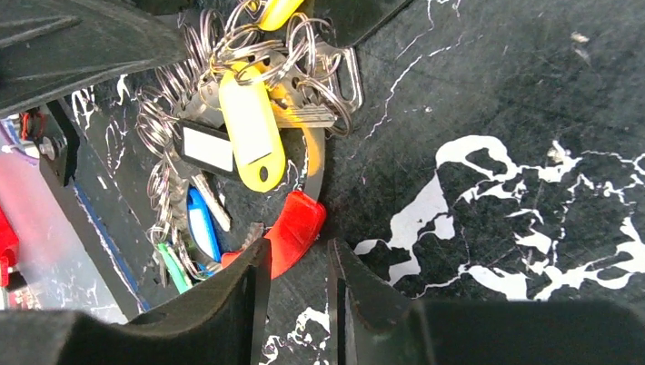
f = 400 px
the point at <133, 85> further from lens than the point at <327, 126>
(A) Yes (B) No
A
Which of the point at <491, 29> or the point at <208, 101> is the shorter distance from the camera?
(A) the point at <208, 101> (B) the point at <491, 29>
B
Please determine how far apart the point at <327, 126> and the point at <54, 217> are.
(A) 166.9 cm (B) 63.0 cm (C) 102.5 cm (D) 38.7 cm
D
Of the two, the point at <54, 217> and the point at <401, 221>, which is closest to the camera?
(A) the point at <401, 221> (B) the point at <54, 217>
A
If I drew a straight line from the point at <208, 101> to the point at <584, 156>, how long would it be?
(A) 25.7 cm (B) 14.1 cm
B
